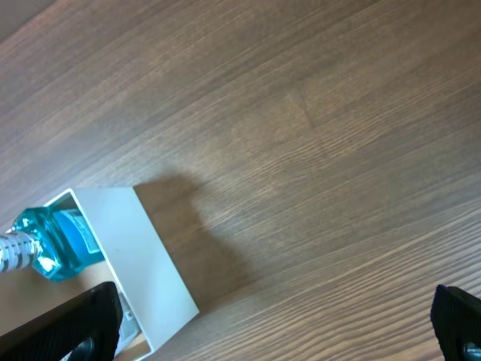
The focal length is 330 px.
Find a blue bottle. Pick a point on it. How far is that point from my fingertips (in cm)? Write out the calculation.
Where the fingertips would meet: at (284, 298), depth ≈ 9.5 cm
Blue bottle: at (50, 242), depth ≈ 30.3 cm
Ahead = object depth − fingertip depth = 30.3 − 9.5 = 20.8 cm
Right of the fingertips ≈ -22.0 cm
Down from the fingertips ≈ 2.4 cm
Total distance = √(ahead² + right² + down²) = √(20.8² + (-22.0)² + 2.4²) = 30.4 cm
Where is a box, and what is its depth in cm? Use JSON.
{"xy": [12, 296], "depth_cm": 40.1}
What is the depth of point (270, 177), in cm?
39.5
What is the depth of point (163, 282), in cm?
38.9
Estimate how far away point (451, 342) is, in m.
0.088
